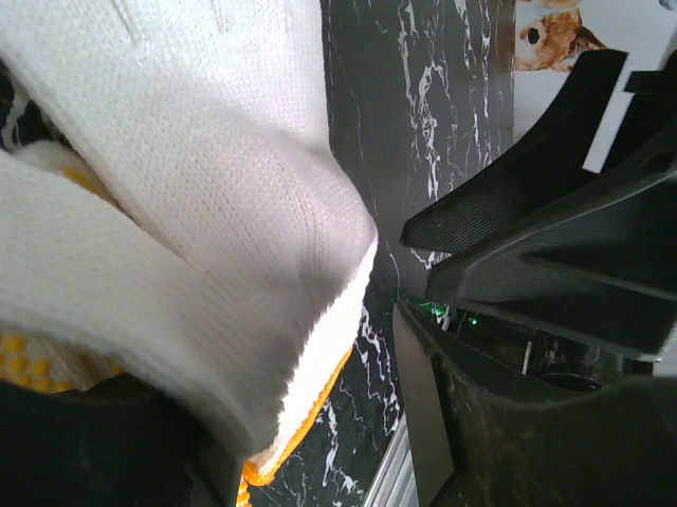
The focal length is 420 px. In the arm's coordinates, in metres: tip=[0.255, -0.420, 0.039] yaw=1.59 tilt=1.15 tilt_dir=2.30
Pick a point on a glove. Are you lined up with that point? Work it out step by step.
Glove: pixel (201, 211)
Going straight down, the gripper lands at: (283, 299)
Offset right in the picture: about -0.049 m
Offset up in the picture: about 0.040 m
Picture right, in the arm's axes = (cos(yaw), sin(yaw)) = (cos(1.59), sin(1.59)) = (-0.019, 1.000)
Picture up, in the arm's axes = (-sin(yaw), cos(yaw)) = (-1.000, -0.019)
Move = offset right * picture right + offset up * picture up = -0.049 * (-0.019, 1.000) + 0.040 * (-1.000, -0.019) = (-0.039, -0.050) m
Target = tip + move = (0.255, -0.420) + (-0.039, -0.050) = (0.216, -0.470) m
Length of the move = sqrt((-0.039)^2 + (-0.050)^2) = 0.063 m
Lined up (within 0.02 m)? 0.063 >= 0.02, so no
